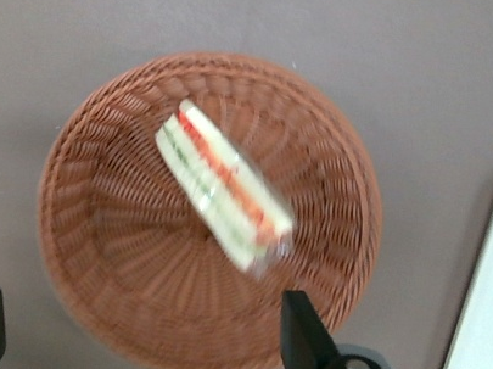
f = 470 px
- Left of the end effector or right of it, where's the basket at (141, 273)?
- Left, judging by the image.
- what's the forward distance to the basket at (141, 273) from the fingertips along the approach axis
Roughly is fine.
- Roughly 0.28 metres ahead of the tips.
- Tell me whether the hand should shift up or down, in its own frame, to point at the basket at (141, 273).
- Go down.
